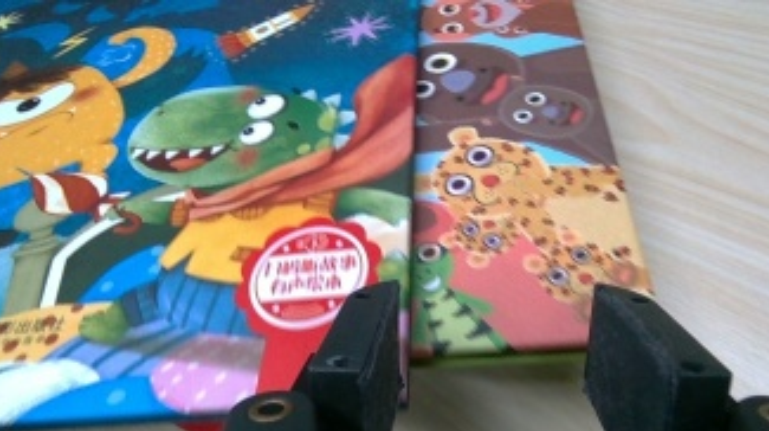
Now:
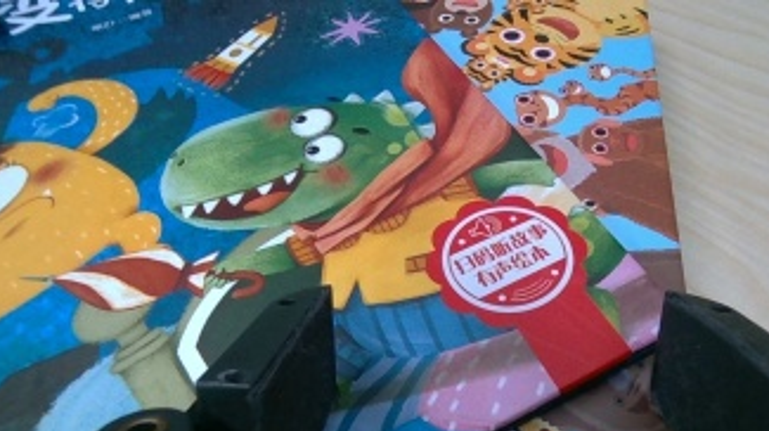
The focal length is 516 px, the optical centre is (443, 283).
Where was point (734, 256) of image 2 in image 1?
[636, 74]
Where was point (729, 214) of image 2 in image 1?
[630, 50]
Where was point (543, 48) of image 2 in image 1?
out of view
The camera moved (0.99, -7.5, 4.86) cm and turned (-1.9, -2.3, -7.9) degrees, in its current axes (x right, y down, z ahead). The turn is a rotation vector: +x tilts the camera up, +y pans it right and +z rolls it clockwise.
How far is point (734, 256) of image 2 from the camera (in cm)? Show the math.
Same point in image 1: (636, 74)
Lens distortion: small
Corrected for the turn = (636, 74) rotated by (1.9, 2.3, 7.9) degrees = (692, 81)
Parallax in y = 81 - 256 = -175 px
Pixels from centre = 81 - 283 = -202 px
Depth = (focal length * move down - pixels from centre * move ahead) / parallax = (516 * (-7.5) - (-202) * 4.86) / (-175) = (-3870 - (-981.72)) / (-175) = -2888.28 / (-175) = 16.5 cm
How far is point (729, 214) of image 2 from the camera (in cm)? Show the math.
Same point in image 1: (630, 50)
Lens distortion: small
Corrected for the turn = (630, 50) rotated by (1.9, 2.3, 7.9) degrees = (689, 55)
Parallax in y = 55 - 214 = -159 px
Pixels from centre = 55 - 283 = -228 px
Depth = (focal length * move down - pixels from centre * move ahead) / parallax = (516 * (-7.5) - (-228) * 4.86) / (-159) = (-3870 - (-1108.08)) / (-159) = -2761.92 / (-159) = 17.4 cm
